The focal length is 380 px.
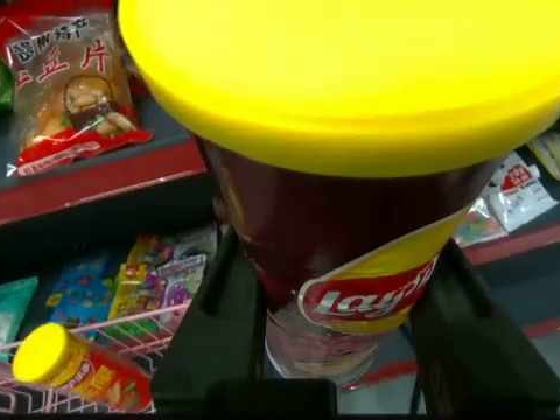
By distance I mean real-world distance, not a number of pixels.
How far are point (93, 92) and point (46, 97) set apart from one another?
0.234ft

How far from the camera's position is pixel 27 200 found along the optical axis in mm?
506

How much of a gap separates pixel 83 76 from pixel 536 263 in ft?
4.18

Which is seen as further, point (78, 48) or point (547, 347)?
point (547, 347)

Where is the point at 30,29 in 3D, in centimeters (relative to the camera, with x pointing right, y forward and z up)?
(-33.9, 54.5, 24.6)

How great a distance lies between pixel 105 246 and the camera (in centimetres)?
98.1

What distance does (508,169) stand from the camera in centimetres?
81.9

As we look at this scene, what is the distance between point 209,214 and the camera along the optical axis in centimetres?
97.9

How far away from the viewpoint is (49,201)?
1.663ft

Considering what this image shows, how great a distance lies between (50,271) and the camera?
97.4 centimetres

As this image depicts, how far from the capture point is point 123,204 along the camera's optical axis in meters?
0.92

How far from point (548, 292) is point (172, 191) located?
3.612ft

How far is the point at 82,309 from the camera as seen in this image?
2.863 feet

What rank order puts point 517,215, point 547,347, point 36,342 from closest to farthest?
point 36,342
point 517,215
point 547,347

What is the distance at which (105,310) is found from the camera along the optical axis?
0.86 m

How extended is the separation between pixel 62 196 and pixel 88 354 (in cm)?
20.6

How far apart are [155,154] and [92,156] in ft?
0.28

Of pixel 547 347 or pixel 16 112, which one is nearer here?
pixel 16 112

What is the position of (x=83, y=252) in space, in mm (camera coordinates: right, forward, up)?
(-490, 982, -108)

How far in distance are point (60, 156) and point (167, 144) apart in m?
0.14

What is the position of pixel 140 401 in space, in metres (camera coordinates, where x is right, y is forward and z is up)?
(-0.212, 0.588, -0.294)

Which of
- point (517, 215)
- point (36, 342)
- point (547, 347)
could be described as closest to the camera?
point (36, 342)

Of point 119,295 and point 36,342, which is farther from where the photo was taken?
point 119,295
